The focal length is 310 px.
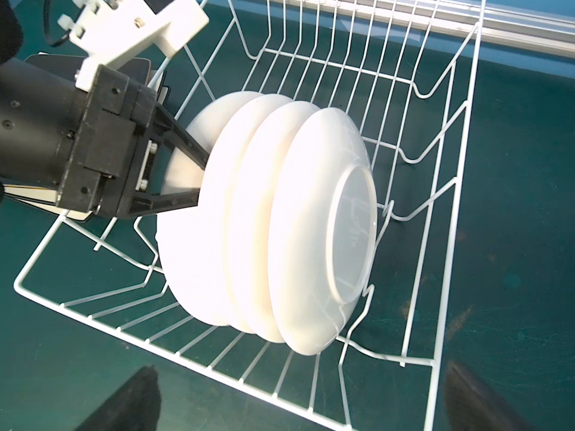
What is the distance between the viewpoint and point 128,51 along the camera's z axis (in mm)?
176

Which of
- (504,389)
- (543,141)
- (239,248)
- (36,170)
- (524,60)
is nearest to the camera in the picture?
(36,170)

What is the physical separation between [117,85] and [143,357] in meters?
0.287

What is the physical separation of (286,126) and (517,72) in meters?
0.435

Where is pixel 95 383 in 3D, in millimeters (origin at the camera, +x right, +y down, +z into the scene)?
(-201, 164, 337)

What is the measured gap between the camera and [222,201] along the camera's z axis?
8.00 inches

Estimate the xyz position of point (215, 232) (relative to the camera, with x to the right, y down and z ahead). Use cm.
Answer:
(-4.6, 1.0, 20.4)

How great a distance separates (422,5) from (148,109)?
0.394 m

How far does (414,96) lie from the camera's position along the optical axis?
0.439 metres

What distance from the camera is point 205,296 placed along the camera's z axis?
221 mm

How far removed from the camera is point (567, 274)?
340 mm

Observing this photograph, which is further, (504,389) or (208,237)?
(504,389)

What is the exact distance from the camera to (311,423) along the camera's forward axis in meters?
0.308

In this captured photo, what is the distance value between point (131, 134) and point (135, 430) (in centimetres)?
12.5

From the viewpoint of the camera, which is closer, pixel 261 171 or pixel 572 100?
pixel 261 171

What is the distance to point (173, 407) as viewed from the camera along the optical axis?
32.3 centimetres

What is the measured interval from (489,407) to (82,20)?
9.34 inches

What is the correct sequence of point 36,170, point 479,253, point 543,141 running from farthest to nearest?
1. point 543,141
2. point 479,253
3. point 36,170

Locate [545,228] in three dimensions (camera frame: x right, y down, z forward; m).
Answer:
(0.306, 0.014, 0.361)

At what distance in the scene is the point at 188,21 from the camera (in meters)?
0.188

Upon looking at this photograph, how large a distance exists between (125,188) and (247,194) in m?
0.070

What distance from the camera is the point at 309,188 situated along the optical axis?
8.29 inches

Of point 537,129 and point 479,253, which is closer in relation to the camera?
point 479,253
